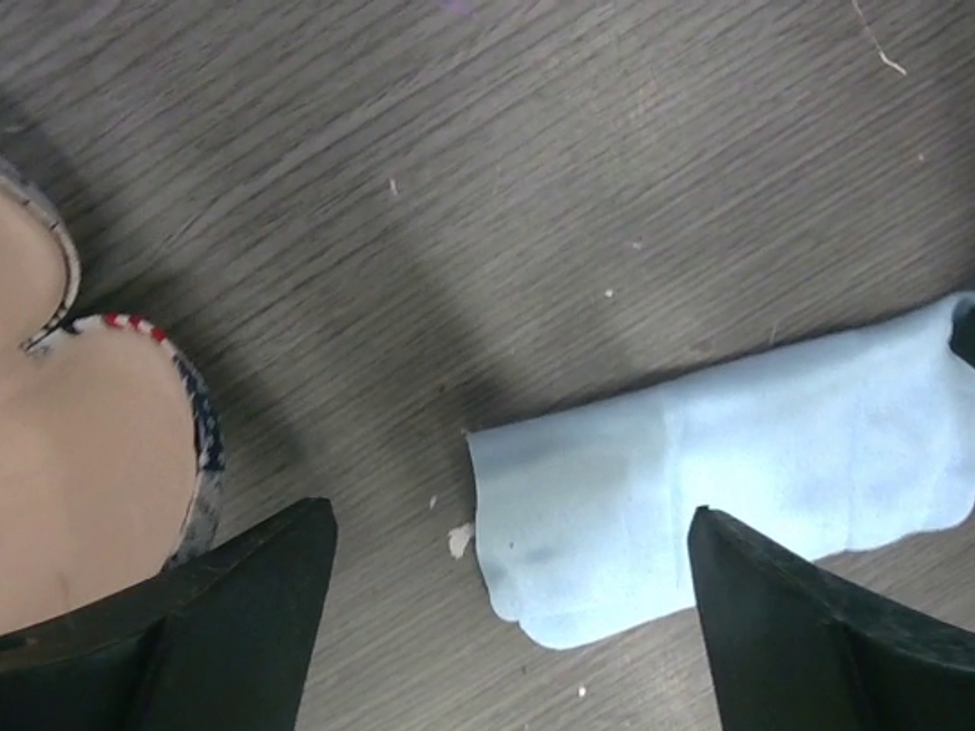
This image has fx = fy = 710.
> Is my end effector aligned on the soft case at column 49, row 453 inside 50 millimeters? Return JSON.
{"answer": false}
